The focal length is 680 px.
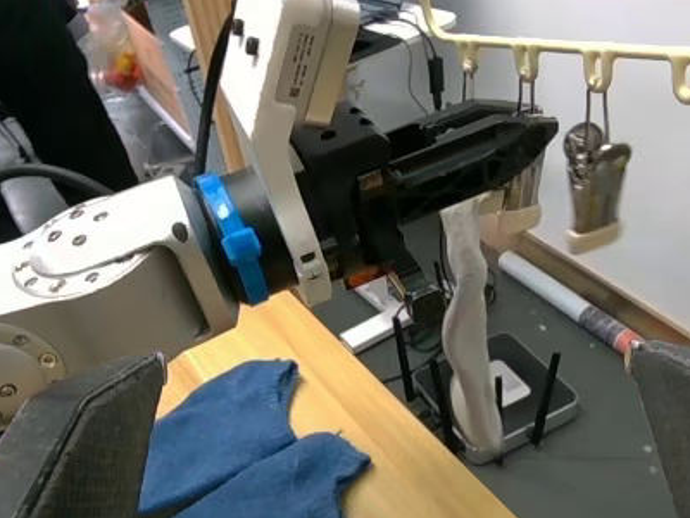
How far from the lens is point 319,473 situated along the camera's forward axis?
0.408m

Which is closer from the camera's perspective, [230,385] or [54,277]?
[54,277]

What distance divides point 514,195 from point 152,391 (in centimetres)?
21.1

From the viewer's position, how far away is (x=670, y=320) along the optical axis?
4.007ft

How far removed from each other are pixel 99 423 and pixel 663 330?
131.0cm

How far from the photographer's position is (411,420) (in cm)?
44.4

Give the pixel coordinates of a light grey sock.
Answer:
(466,318)

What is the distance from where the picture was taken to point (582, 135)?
0.246 metres

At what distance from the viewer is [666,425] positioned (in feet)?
0.309

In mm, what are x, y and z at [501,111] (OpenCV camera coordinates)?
(62, -58, 271)

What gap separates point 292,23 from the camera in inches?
7.71

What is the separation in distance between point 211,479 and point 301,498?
0.199 ft

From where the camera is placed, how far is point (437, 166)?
0.833ft

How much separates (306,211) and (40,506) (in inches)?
7.13

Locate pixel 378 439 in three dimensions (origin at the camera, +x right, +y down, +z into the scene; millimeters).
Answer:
(22, 117, 434)

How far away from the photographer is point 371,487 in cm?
40.3

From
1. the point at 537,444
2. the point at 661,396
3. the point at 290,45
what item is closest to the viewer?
the point at 661,396

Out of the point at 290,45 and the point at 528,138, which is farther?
the point at 528,138
